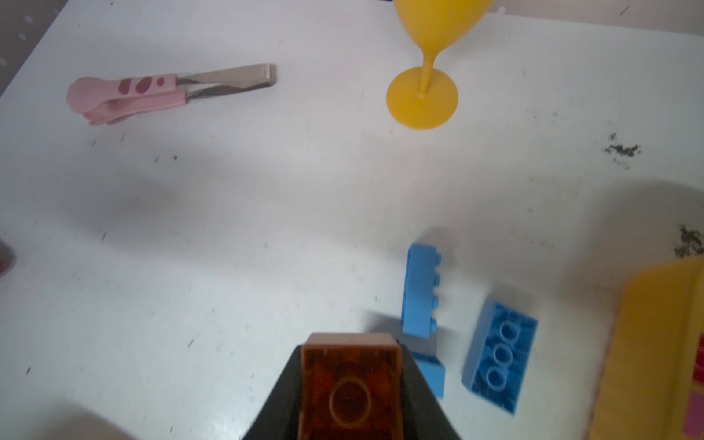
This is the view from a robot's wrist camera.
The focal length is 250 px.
The estimated depth of the spot at pixel (202, 141) from the camera is 29 cm.
The camera sees the spot at pixel (399, 214) at a depth of 24 cm.
As the crow flies, the spot at pixel (112, 271) to the spot at pixel (292, 179) is 21 cm.
The depth at the spot at pixel (112, 271) is 26 cm.
